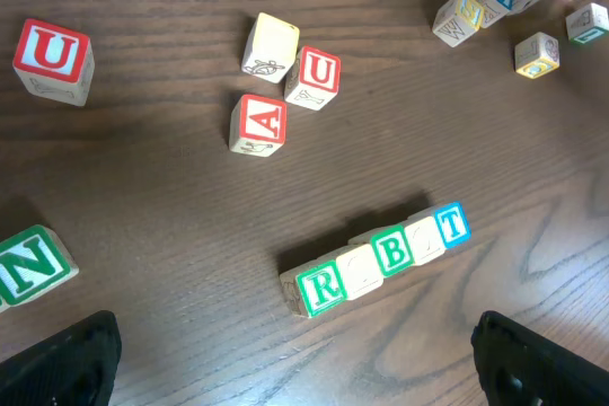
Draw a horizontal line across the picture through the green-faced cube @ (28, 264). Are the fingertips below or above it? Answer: below
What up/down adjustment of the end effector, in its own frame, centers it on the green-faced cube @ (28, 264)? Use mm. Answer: down by 30
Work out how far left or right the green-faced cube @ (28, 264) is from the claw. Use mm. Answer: left by 126
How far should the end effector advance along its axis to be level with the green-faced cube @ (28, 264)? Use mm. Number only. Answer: 72
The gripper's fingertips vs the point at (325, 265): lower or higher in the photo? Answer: lower
